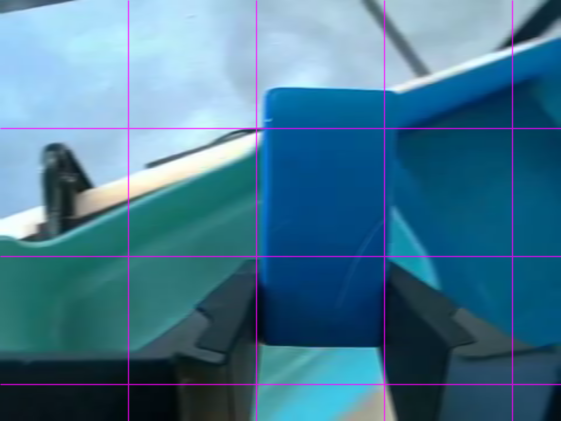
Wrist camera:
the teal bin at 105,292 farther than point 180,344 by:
17 centimetres
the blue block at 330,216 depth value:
8 centimetres
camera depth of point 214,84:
135 centimetres
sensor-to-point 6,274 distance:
18 centimetres
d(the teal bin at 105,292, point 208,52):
134 centimetres
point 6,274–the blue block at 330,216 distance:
18 centimetres
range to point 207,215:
26 centimetres
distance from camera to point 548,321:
26 centimetres
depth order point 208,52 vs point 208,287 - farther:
Point 208,52
